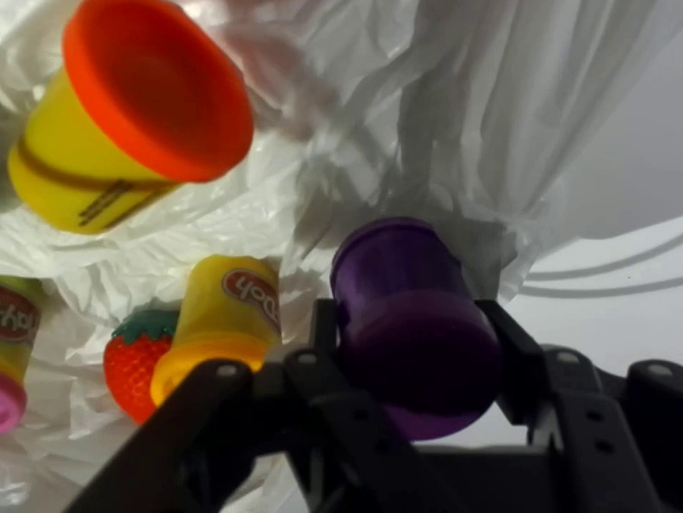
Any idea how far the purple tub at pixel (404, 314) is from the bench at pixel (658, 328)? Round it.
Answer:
8 in.
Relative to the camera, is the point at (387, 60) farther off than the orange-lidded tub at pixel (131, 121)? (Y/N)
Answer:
Y.
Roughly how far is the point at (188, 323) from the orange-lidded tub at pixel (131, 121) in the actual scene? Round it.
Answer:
3 in.
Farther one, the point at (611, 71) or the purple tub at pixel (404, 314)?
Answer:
The point at (611, 71).
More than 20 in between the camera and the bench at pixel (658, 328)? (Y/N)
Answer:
N.
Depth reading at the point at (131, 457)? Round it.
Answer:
3 in.
